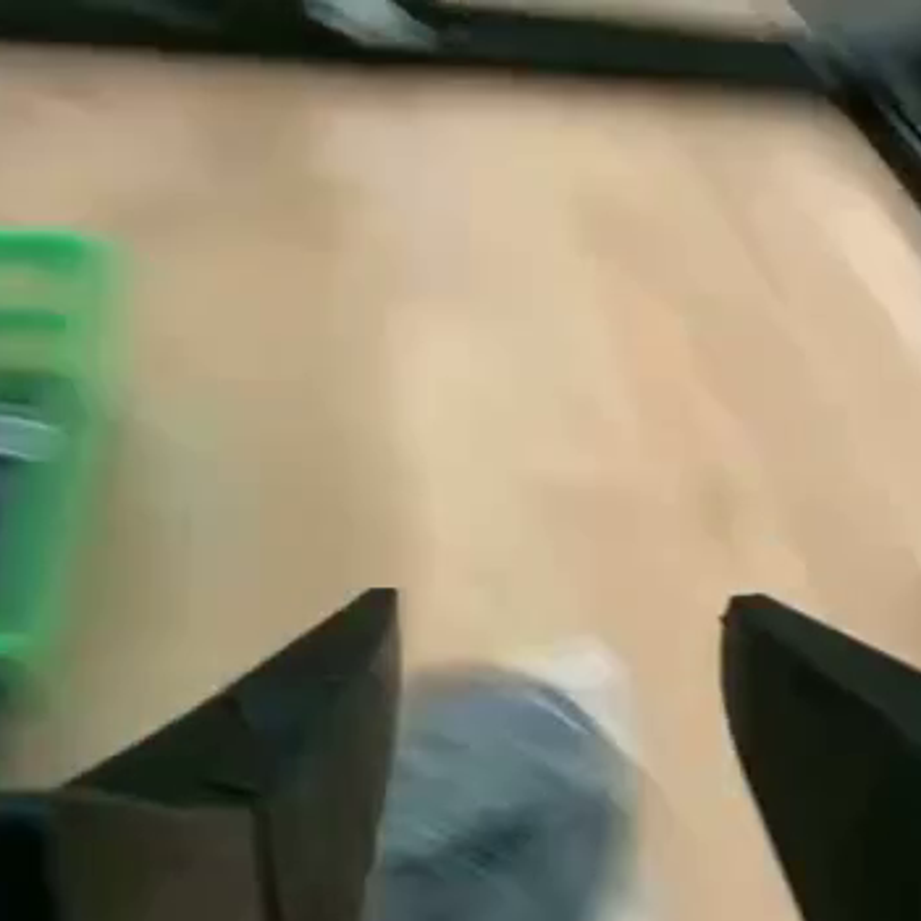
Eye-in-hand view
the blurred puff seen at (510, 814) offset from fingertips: left 0.00m; down 0.11m; forward 0.08m
